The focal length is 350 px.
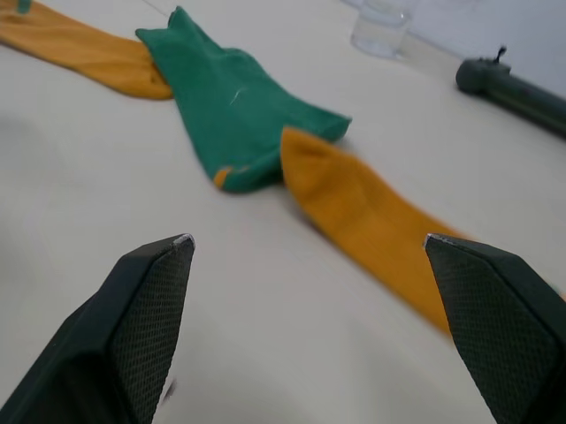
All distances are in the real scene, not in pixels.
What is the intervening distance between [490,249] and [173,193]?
0.501 ft

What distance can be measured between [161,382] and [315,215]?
0.126 meters

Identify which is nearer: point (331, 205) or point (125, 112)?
point (331, 205)

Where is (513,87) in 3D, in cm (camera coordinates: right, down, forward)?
(27.0, -14.5, 39.9)

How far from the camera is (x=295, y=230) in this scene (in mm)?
185

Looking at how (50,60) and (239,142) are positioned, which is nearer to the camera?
(239,142)

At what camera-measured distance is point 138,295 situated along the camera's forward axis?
65mm

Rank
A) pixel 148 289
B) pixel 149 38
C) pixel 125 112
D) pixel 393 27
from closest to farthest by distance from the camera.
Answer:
1. pixel 148 289
2. pixel 125 112
3. pixel 149 38
4. pixel 393 27

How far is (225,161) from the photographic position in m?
0.205

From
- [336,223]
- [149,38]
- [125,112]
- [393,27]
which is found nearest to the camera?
[336,223]

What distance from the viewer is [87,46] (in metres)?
0.285

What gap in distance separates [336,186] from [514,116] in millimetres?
299

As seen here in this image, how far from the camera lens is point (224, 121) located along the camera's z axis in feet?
0.740

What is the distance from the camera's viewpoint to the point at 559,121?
0.376 meters

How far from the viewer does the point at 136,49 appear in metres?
0.292

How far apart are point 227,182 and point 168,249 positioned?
0.115 m

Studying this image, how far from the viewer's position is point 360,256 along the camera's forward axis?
178mm

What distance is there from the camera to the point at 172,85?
0.253 m

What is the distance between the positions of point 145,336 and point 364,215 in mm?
146

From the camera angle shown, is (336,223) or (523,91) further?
(523,91)

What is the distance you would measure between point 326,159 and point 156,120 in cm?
12.2

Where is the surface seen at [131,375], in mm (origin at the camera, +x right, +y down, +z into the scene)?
(-27, 30, 62)

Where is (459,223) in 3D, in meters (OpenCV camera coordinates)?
(0.109, 0.007, 0.212)
